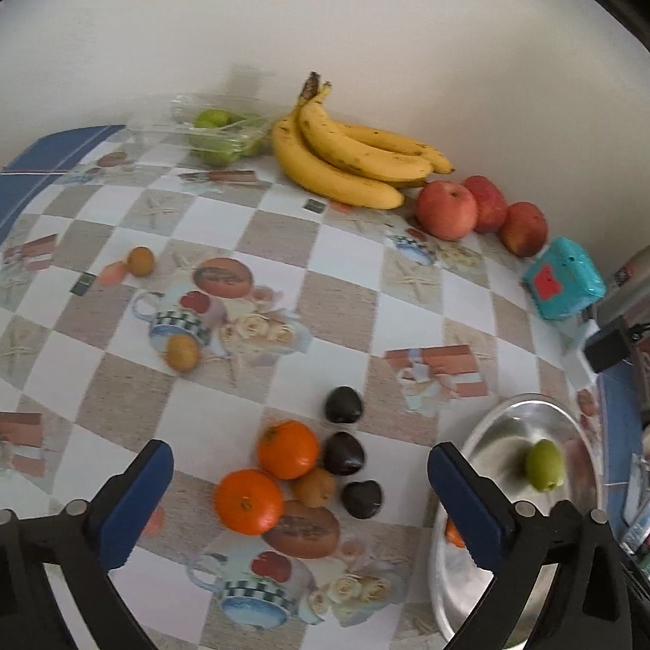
(1) Estimate depth: the orange seen at x=288, y=450. Report lengths in cm. Format: JSON
Solution: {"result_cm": 16.6}
(2) I need the width of the orange seen at x=288, y=450. Report lengths in cm. Format: JSON
Solution: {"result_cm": 3.5}
(3) In terms of distance to the camera, which is greater: the metal bowl or the small brown fruit seen at x=316, y=486? Format: JSON
Solution: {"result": "metal bowl"}
(4) Camera distance of the dark fruit seen at x=343, y=454 in cm? Format: JSON
Solution: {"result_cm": 17.9}
(5) How far apart, point to point, are the orange seen at x=288, y=450 and the dark fruit seen at x=343, y=454 in cm? Format: JSON
Solution: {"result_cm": 3.7}
